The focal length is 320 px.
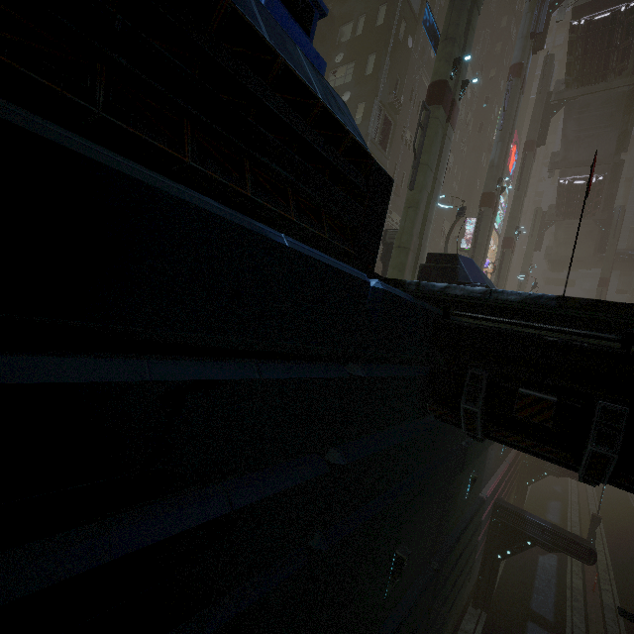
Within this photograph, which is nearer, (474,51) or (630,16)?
(630,16)

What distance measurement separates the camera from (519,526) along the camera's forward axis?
1380cm

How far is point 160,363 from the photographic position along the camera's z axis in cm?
174

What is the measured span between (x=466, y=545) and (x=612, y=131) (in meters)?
37.7

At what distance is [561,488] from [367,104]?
38.4 meters

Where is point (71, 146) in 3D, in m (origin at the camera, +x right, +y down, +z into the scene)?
(-0.97, -0.68, 1.26)

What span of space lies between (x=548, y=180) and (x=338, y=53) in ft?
216

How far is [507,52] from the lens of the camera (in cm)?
3547

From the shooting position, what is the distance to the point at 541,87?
28.6 metres

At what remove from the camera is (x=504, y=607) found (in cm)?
1484

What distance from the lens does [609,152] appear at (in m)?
30.1

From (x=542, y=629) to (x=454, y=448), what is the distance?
47.5ft

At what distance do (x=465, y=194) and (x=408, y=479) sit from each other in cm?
3715

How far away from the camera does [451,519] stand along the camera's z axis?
8992 mm

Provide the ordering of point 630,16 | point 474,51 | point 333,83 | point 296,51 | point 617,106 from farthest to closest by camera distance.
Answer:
point 474,51
point 617,106
point 630,16
point 333,83
point 296,51

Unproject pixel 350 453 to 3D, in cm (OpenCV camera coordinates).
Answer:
(37, 151, 352)

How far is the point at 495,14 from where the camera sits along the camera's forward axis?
115 ft

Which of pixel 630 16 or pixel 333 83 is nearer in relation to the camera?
pixel 333 83

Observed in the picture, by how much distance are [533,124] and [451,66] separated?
72.1 ft

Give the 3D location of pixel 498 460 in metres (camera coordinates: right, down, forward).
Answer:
(8.56, 6.74, 14.93)

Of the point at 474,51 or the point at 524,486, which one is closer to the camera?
the point at 524,486

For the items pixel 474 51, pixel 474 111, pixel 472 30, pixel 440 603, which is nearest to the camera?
pixel 440 603

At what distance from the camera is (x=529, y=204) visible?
66.8 m
